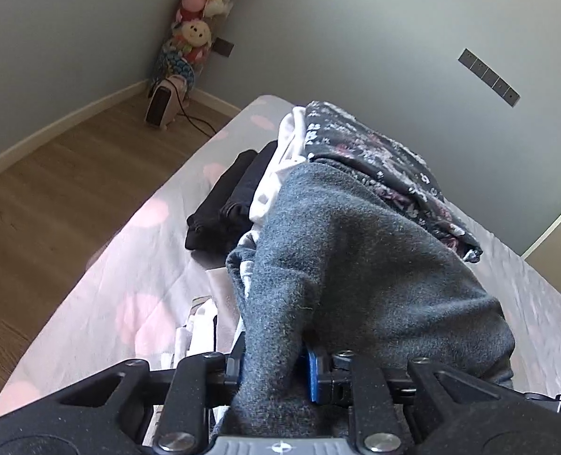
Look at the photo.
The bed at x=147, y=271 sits 15 inches from the camera.
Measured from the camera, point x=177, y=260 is 16 inches away.
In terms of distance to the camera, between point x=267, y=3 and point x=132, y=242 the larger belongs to point x=267, y=3.
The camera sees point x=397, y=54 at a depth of 63 inches.
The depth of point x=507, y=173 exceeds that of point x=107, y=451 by 68 inches.
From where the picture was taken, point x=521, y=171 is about 69 inches away.
